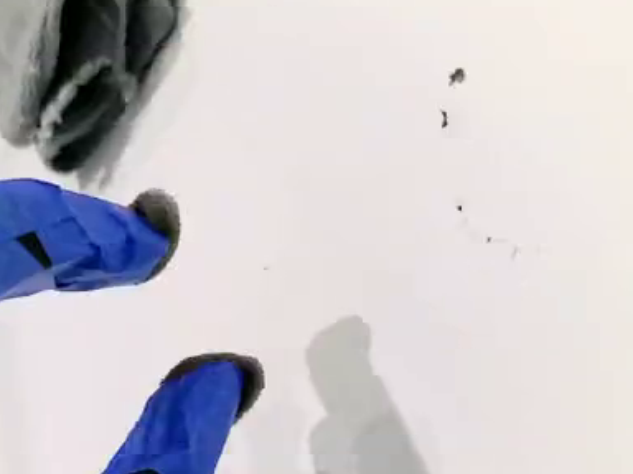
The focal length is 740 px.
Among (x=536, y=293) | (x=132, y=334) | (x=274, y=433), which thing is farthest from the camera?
(x=132, y=334)

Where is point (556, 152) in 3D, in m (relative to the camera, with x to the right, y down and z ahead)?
(0.040, -0.014, 0.129)

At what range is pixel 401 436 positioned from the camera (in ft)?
0.46

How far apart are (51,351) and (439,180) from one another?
7.84 inches

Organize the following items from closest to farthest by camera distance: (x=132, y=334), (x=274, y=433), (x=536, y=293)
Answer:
1. (x=536, y=293)
2. (x=274, y=433)
3. (x=132, y=334)

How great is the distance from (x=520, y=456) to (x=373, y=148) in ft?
0.25

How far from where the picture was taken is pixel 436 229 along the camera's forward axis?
0.477ft

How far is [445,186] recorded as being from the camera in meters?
0.15

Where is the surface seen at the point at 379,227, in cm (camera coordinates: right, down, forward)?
(1.3, -0.2, 15.8)

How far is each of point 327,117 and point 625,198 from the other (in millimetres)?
83

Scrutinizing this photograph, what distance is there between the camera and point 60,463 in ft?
0.85

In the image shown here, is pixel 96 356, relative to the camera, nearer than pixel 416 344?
No

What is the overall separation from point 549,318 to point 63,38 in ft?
0.69

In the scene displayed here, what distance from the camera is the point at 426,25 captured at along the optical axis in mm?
163

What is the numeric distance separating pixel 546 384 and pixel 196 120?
0.495 feet

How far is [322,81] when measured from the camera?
188 mm

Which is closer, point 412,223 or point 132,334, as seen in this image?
point 412,223

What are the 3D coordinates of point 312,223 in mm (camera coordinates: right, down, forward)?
(-1, -3, 177)

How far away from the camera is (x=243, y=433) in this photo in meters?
0.18

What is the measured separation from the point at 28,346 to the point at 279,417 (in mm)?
183

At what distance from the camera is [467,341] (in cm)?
13.3

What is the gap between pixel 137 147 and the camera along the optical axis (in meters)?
0.26

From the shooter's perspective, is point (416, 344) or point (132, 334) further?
point (132, 334)
